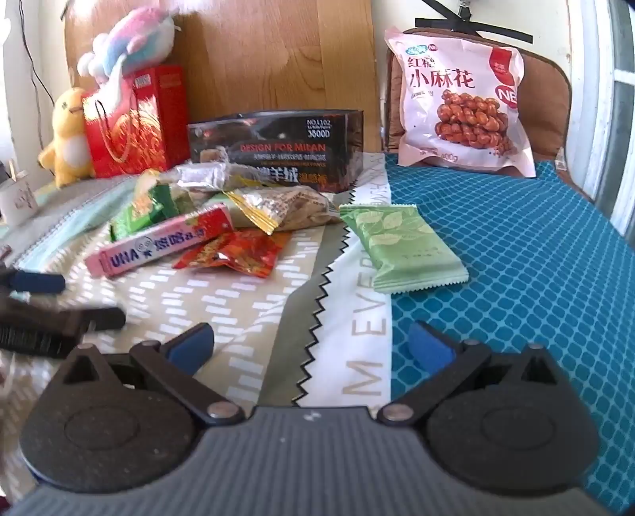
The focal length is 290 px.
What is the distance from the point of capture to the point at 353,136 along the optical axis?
1.025 feet

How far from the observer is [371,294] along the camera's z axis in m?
0.172

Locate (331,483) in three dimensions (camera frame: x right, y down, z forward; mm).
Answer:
(4, 37, 38)

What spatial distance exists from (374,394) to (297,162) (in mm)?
252

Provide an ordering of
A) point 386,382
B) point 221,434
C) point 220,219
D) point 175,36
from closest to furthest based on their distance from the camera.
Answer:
point 221,434 → point 386,382 → point 220,219 → point 175,36

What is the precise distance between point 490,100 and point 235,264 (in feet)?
1.282

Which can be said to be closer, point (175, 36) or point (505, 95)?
point (505, 95)

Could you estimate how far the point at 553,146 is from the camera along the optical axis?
394 millimetres

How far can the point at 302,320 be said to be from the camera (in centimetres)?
15.8

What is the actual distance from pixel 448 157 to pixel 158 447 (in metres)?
0.415

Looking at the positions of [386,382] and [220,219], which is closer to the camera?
[386,382]

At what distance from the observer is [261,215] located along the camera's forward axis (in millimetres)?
212

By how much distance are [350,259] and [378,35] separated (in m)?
0.416

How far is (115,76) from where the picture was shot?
33.6cm

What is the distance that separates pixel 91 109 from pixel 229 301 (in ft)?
1.788

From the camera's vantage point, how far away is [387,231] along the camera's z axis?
191 mm

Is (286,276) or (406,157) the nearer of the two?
(286,276)

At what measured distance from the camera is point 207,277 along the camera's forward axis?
0.199m

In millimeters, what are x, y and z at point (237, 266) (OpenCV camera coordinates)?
(-47, 8, 190)

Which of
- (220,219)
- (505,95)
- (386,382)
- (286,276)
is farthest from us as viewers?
(505,95)

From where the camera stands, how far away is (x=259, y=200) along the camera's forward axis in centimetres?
22.4

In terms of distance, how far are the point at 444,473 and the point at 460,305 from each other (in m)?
0.141

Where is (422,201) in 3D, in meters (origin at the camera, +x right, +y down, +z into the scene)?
(0.112, -0.053, 0.274)
